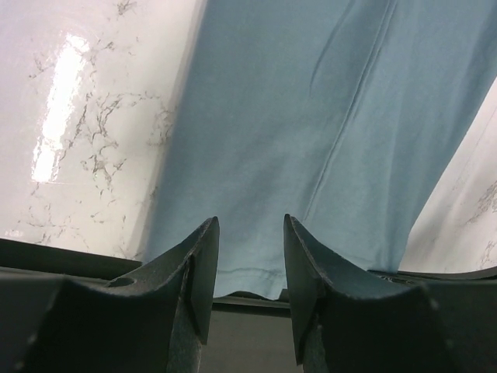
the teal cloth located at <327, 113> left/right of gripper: Right
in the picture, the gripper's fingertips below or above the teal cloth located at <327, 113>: Below
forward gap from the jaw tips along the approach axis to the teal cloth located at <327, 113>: 9.9cm
